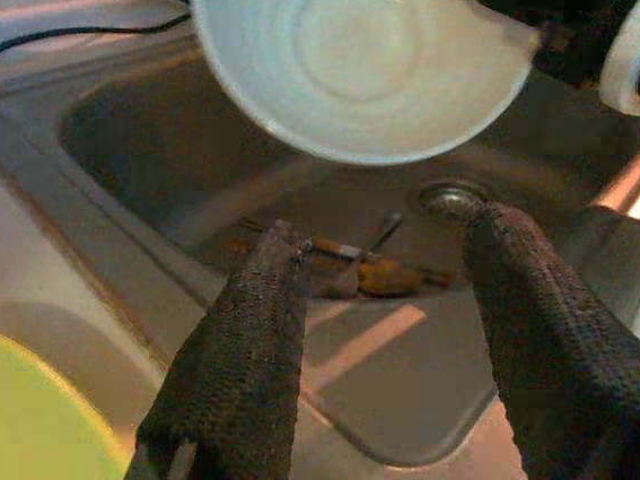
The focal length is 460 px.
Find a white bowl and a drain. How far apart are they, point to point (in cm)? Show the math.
White bowl: pixel (349, 44), depth ≈ 26.3 cm
Drain: pixel (446, 200), depth ≈ 55.9 cm
Offset in the image plane ≈ 14.3 cm
Depth offset = 55.9 - 26.3 = 29.6 cm
Total distance = sqrt(offset in the image plane^2 + depth offset^2) = sqrt(14.3^2 + 29.6^2) = 32.9 cm
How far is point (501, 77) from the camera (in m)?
0.23
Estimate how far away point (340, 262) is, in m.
0.46
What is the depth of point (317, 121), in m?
0.24
